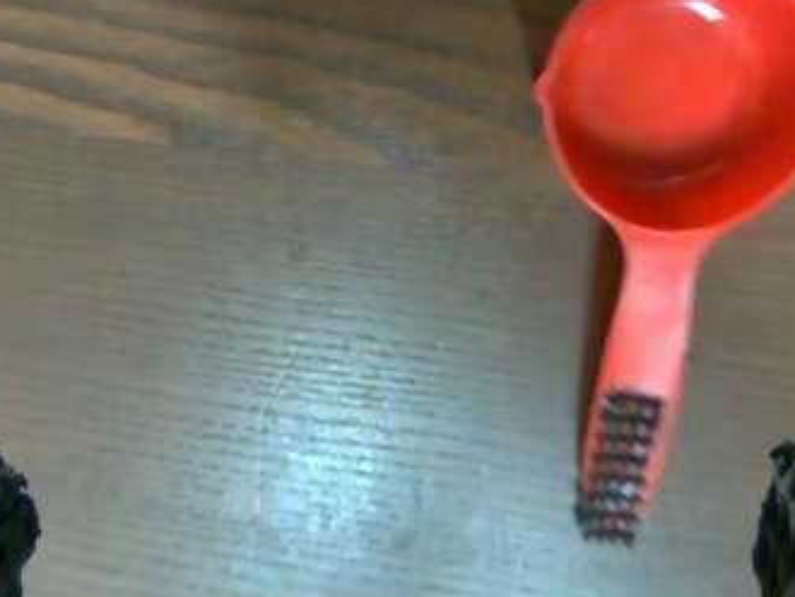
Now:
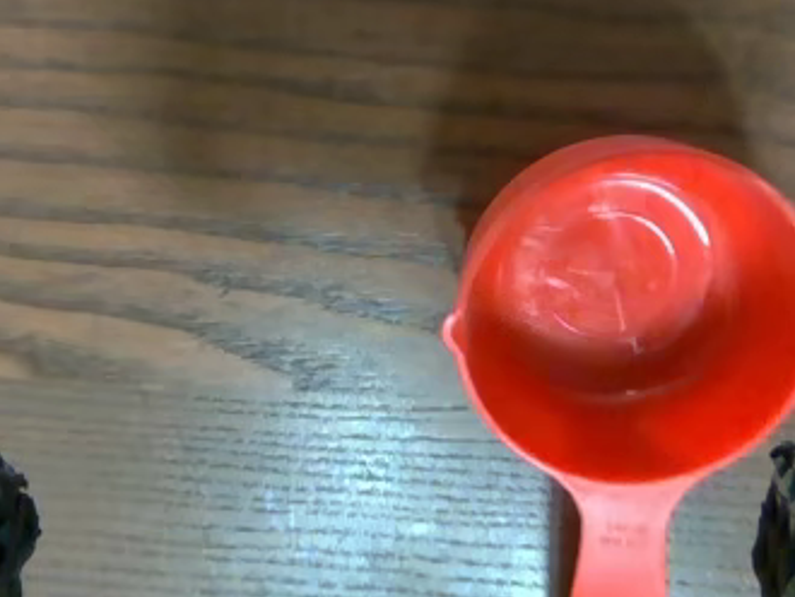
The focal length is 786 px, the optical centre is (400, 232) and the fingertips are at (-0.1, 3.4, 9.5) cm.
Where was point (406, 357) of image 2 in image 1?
[489, 146]
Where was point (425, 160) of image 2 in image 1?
out of view
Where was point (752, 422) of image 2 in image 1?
[770, 183]
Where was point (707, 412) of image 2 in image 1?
[731, 186]
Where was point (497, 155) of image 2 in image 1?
out of view
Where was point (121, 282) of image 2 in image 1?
[255, 66]
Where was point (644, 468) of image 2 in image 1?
[681, 222]
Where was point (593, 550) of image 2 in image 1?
[633, 290]
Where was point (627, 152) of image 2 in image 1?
out of view
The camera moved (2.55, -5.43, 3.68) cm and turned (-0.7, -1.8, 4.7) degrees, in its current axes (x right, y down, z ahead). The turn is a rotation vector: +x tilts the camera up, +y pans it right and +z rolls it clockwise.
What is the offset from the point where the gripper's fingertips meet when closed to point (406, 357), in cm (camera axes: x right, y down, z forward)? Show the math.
Same point in image 1: (489, 146)
Lens distortion: small
Without the rotation = (489, 146) rotated by (0.7, 1.8, -4.7) degrees = (506, 128)
Shift in y = 128 - 357 = -229 px
Pixels from centre = 128 - 232 = -104 px
Depth = (focal length · move down - pixels from centre · move ahead) / shift = (786 · (-5.43) - (-104) · 3.68) / (-229) = (-4267.98 - (-382.72)) / (-229) = -3885.26 / (-229) = 17.0 cm
Right of the camera = (x - centre x) · depth / focal length = (406 - 400) · 17.0 / 786 = 0.1 cm
Down from the camera = (y - centre y) · depth / focal length = (357 - 232) · 17.0 / 786 = 2.7 cm
From the fingertips = (right, down, depth) - fingertips = (0.1, 2.7, 17.0) - (-0.1, 3.4, 9.5) = (0.2, -0.7, 7.5) cm
Would closing now pinch that exact spot? no
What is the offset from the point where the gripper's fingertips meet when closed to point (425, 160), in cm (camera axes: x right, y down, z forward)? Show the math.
Same point in image 1: out of view, so can't triangulate
Depth ≈ 16.4 cm
Right of the camera = (x - centre x) · depth / focal length = (425 - 400) · 16.4 / 786 = 0.5 cm
Down from the camera = (y - centre y) · depth / focal length = (160 - 232) · 16.4 / 786 = -1.5 cm
From the fingertips = (right, down, depth) - fingertips = (0.5, -1.5, 16.4) - (-0.1, 3.4, 9.5) = (0.6, -4.9, 6.9) cm
Would closing now pinch that exact spot? no
